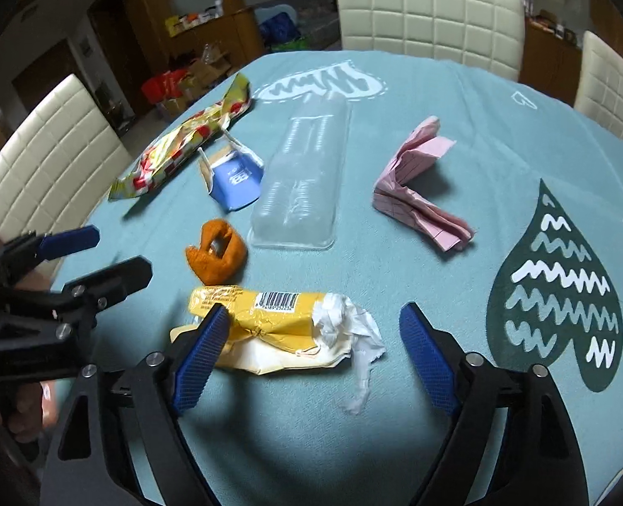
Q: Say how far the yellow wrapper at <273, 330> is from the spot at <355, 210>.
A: Roughly 9.1 cm.
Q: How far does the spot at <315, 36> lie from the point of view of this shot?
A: The spot at <315, 36> sits about 224.8 cm away.
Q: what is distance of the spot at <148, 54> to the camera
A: Roughly 156.8 cm from the viewpoint.
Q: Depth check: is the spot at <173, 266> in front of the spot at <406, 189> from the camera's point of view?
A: No.
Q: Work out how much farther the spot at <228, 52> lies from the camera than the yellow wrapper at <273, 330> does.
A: The spot at <228, 52> is farther by 146.5 cm.
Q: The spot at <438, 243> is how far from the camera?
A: Roughly 12.4 cm from the viewpoint.
